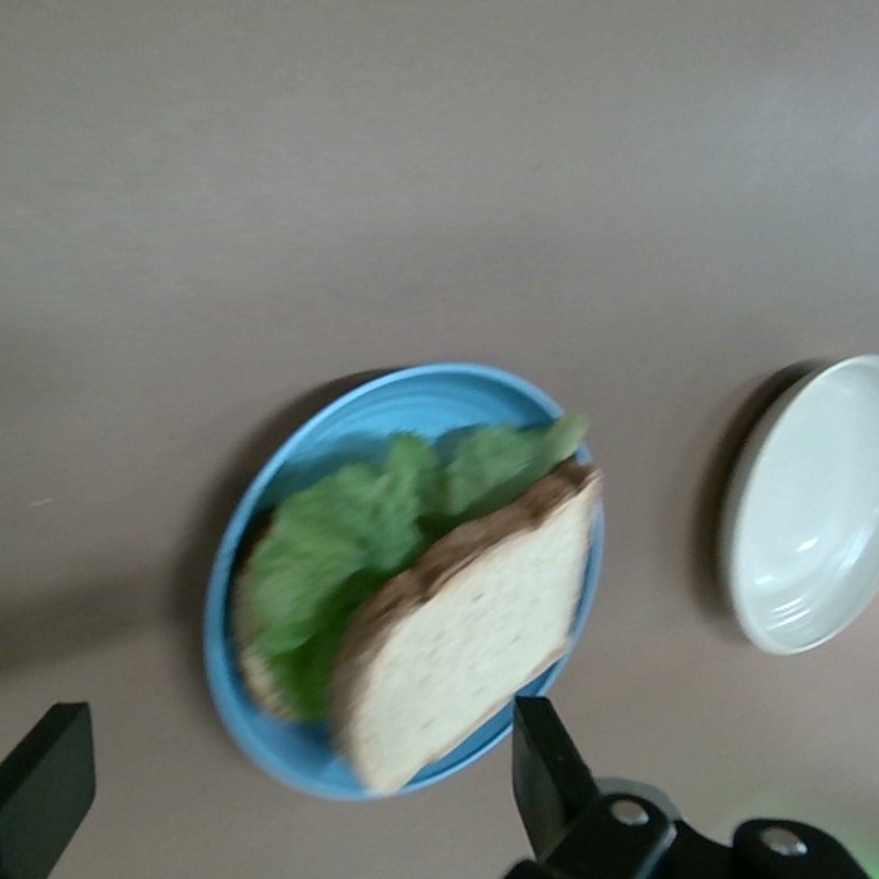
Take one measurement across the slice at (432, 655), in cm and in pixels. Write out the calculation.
Actual span ≈ 13.9 cm
Endpoints: (336, 737), (593, 519)
Span in the image = √((593 − 336)² + (737 − 519)²) = 337 px
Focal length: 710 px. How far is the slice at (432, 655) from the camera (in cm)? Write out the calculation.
Depth = focal length × actual span ÷ span in the image = 710 × 13.9 ÷ 337 = 29.3 cm
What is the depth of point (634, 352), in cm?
37.4
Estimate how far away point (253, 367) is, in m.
0.278
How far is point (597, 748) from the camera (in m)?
0.431
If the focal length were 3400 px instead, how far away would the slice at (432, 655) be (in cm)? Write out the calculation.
Depth = focal length × actual span ÷ span in the image = 3400 × 13.9 ÷ 337 = 140.2 cm
